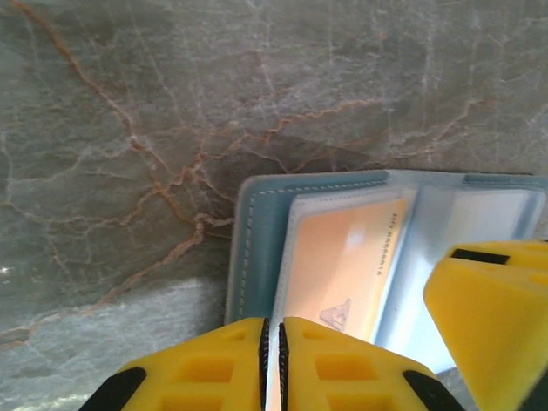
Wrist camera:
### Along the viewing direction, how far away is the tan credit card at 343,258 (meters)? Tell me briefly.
Roughly 0.110 meters from the viewpoint.

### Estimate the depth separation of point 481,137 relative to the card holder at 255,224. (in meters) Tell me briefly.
Around 0.051 meters, I think.

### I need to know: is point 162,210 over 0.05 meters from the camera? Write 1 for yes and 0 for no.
1

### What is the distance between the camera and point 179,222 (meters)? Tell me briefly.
0.097 meters, roughly.

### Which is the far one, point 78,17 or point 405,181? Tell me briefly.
Point 405,181, by depth.

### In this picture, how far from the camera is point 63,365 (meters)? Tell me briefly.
Close to 0.098 meters.

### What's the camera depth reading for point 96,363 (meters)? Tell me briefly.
Maybe 0.102 meters.

